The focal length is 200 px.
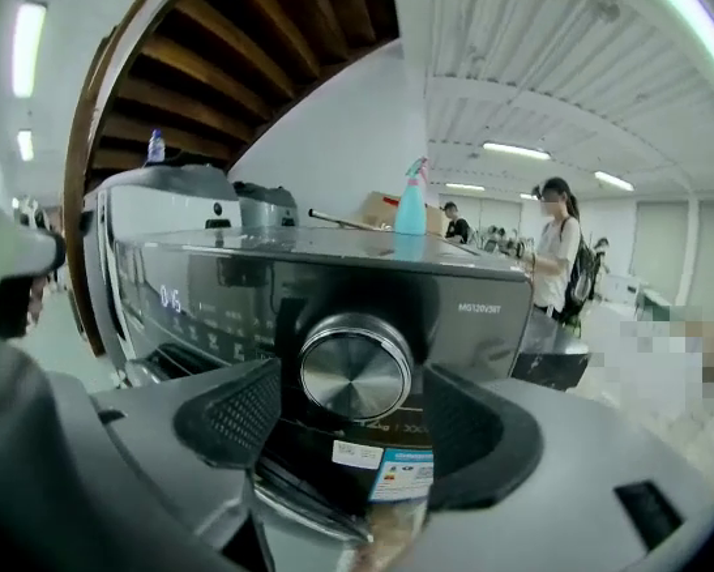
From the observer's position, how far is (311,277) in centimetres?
11.3

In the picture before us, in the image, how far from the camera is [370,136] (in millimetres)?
1352

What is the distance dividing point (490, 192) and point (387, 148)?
18.032 feet

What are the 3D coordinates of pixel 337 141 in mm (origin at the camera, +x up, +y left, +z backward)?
(1166, 152, -1364)

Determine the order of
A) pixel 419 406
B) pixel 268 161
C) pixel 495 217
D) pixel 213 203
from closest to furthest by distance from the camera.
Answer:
pixel 419 406 → pixel 213 203 → pixel 268 161 → pixel 495 217

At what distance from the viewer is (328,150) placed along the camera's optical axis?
1394mm

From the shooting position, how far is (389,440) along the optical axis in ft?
0.43

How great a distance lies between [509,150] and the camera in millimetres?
2277

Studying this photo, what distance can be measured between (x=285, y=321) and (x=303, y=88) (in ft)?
6.52

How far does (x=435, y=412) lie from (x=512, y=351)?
7.3 centimetres

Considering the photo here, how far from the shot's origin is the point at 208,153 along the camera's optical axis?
1.23 m

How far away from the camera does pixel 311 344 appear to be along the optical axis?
0.345 feet

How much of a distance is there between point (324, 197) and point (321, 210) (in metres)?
0.11

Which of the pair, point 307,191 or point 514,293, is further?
point 307,191

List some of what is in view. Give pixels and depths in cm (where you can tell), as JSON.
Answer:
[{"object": "person", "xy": [559, 255]}, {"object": "blue spray bottle", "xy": [411, 201], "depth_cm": 46.8}, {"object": "dial", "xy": [357, 368], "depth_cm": 10.4}, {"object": "cardboard box", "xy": [380, 212], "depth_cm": 137.9}]

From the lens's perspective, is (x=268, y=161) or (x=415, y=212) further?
(x=268, y=161)

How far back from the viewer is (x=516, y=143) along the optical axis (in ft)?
7.96

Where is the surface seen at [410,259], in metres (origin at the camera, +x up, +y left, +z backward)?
(0.014, -0.028, -0.102)
